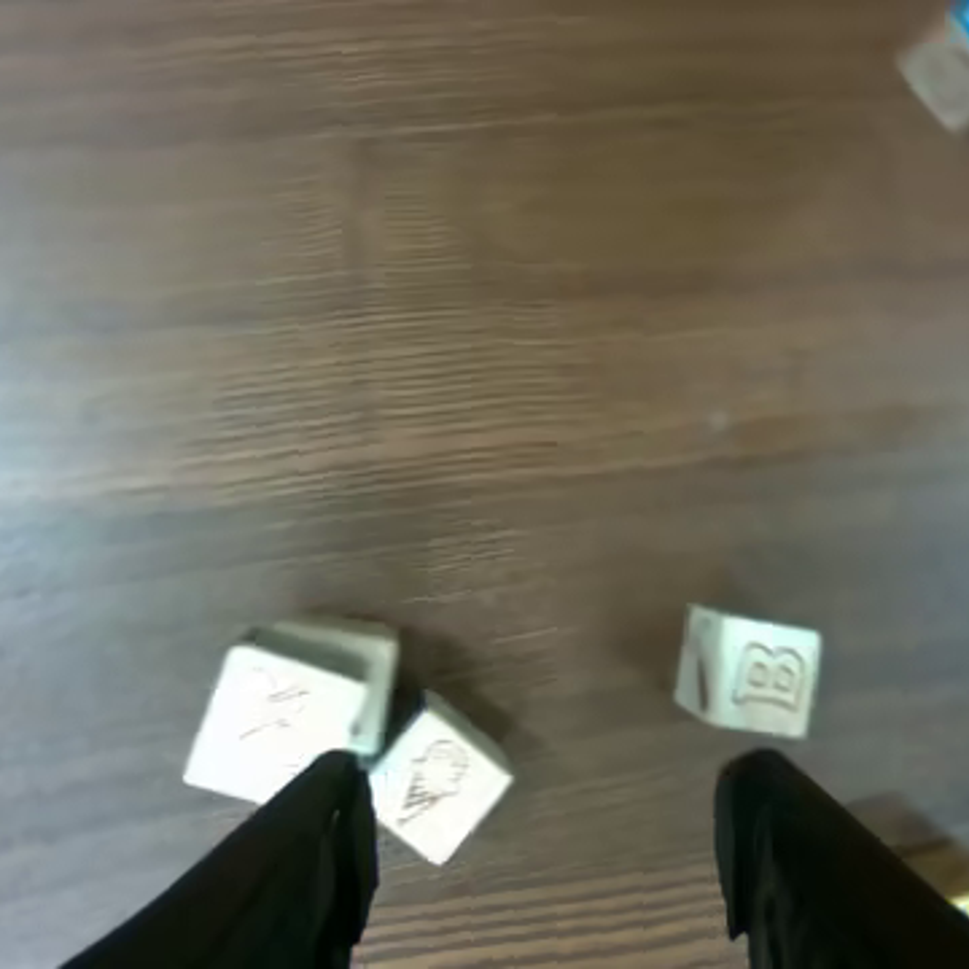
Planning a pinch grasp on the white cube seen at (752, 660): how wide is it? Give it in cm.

3.9 centimetres.

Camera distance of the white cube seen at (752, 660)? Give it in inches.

9.4 inches.

